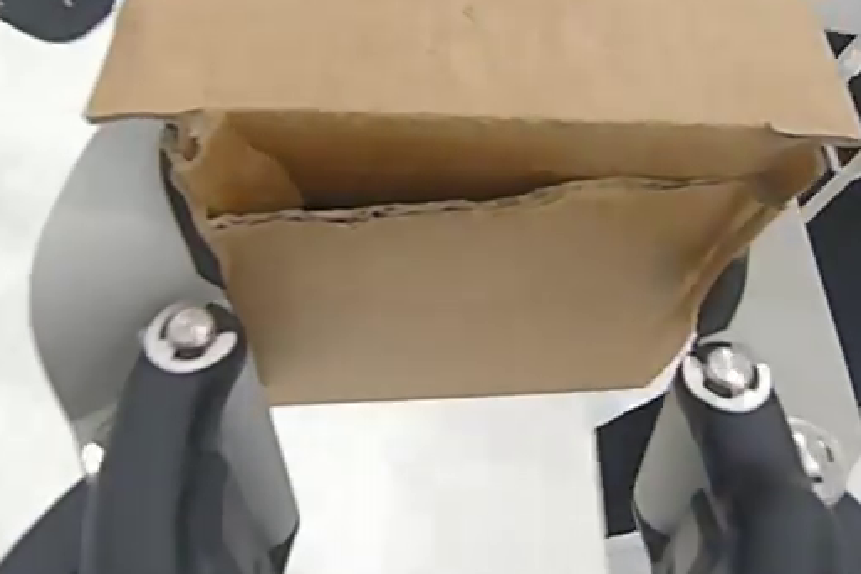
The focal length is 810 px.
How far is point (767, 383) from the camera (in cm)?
8.6
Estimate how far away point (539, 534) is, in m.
0.441
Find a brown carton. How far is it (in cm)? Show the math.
Pixel: (477, 39)
Edge pixels: (106, 63), (842, 89)
Span in pixels = √((842 - 106)² + (89 - 63)²) = 736 px
Physical span ≈ 8.5 cm
Distance from the camera = focal length · physical span / span in pixels = 810 · 8.5 / 736 = 9.4 cm
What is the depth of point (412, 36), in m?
0.094
